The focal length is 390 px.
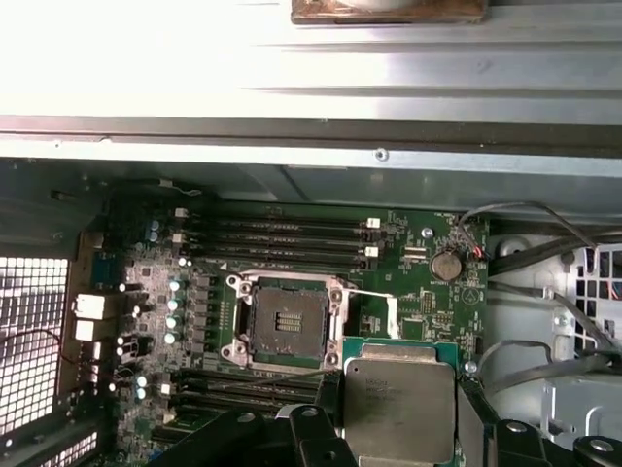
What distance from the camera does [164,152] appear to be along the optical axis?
0.155 m

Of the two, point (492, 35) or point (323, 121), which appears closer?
point (323, 121)

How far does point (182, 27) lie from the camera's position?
343mm

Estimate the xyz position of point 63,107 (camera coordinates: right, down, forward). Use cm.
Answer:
(-22.3, -12.1, 34.7)

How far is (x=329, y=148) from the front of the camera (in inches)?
5.71

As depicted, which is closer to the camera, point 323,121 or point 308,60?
point 323,121

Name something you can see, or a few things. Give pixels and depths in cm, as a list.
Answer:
- motherboard [418, 273]: 27.7 cm
- cpu [398, 401]: 14.6 cm
- hinged metal bracket [394, 318]: 22.6 cm
- coin cell battery [446, 264]: 26.9 cm

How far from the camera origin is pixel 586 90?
28.9 centimetres

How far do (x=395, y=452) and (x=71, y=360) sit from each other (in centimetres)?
25.2

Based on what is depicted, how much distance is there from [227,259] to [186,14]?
22.9 cm

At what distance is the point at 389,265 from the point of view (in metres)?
0.281

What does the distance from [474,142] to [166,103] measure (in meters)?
0.283

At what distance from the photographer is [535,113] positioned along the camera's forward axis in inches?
11.50

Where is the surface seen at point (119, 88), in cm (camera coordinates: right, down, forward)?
(-17.1, -13.7, 34.4)

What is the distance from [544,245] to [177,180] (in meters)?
0.263

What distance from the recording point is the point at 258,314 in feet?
0.949

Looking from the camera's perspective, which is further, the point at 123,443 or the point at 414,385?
the point at 123,443

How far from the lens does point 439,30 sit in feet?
1.016
